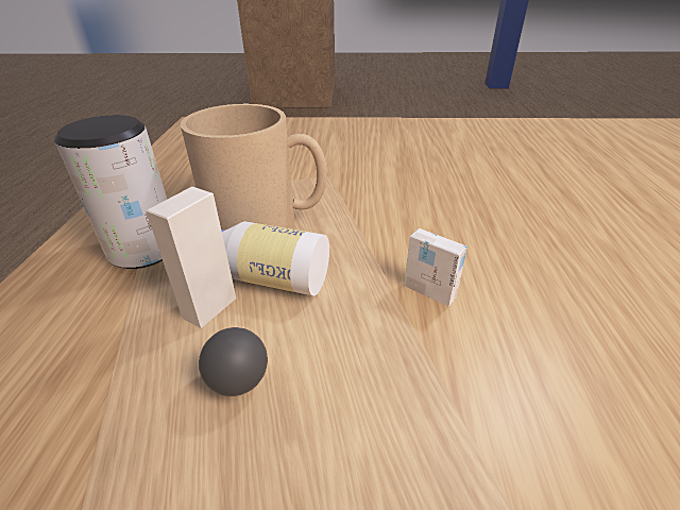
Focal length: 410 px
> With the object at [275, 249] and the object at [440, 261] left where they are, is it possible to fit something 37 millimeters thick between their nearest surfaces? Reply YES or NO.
YES
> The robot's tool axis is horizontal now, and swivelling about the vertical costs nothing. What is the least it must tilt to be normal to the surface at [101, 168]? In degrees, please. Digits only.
0
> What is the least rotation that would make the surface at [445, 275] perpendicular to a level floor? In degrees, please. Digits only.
0
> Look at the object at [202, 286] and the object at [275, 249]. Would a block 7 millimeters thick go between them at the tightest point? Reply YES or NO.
NO
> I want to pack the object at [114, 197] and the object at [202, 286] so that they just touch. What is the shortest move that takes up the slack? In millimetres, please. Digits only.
72
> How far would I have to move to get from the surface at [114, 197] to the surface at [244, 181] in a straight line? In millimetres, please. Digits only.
103
